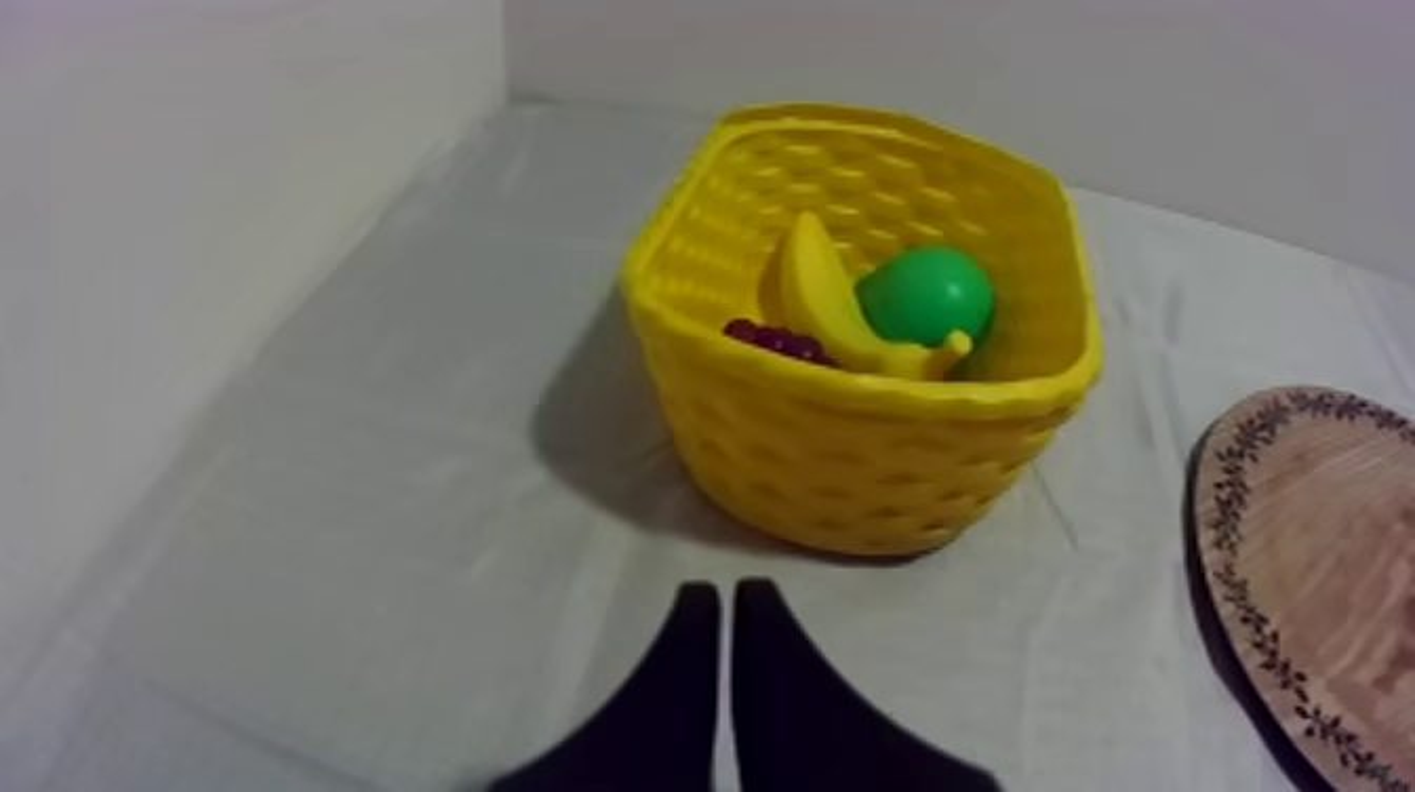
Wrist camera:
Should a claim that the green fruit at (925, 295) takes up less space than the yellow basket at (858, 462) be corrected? no
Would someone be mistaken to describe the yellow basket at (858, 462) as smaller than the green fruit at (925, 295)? yes
